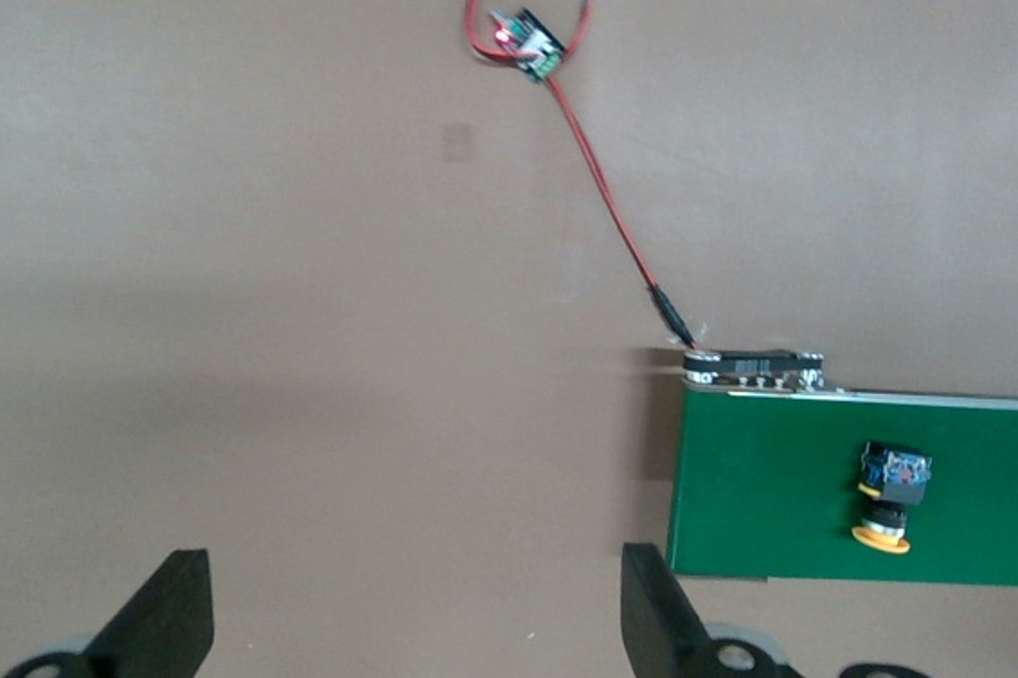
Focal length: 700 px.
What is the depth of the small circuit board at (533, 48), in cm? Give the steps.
True span ≈ 6.2 cm
Endpoints: (498, 13), (554, 69)
Span in pixels = √((554 − 498)² + (69 − 13)²) = 79 px
Distance from the camera = focal length × true span ÷ span in pixels = 700 × 6.2 ÷ 79 = 54.9 cm
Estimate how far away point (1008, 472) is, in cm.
54.4
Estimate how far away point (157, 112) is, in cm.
55.0
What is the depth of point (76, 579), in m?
0.60
